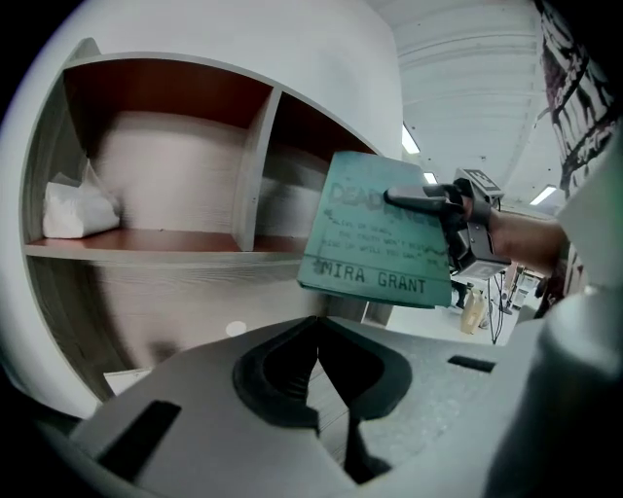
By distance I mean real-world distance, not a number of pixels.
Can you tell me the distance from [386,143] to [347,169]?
1.571 feet

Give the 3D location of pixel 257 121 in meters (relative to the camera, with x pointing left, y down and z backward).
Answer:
(0.077, -0.172, -0.156)

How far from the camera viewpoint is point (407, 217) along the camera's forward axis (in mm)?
167

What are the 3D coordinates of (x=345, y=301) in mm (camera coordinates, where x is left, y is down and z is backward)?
(-94, 167, -432)

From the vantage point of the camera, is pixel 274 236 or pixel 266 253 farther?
pixel 274 236

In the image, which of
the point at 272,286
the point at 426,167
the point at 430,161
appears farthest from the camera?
the point at 426,167

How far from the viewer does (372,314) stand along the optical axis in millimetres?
611

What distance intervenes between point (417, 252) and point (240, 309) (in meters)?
0.348

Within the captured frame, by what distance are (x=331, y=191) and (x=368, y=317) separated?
62.3 cm

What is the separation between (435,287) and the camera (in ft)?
0.418

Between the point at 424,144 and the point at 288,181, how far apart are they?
3.260 meters

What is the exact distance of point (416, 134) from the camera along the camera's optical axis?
1848 mm

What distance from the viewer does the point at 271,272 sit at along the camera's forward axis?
0.325 meters

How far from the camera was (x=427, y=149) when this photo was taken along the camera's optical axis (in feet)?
6.991

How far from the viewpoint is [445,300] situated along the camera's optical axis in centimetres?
12.1

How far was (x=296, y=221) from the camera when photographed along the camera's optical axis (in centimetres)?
33.4

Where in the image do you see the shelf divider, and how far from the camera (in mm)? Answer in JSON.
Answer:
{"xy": [255, 170], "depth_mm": 141}

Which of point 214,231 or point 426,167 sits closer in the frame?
point 214,231

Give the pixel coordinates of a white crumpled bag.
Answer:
[73, 210]
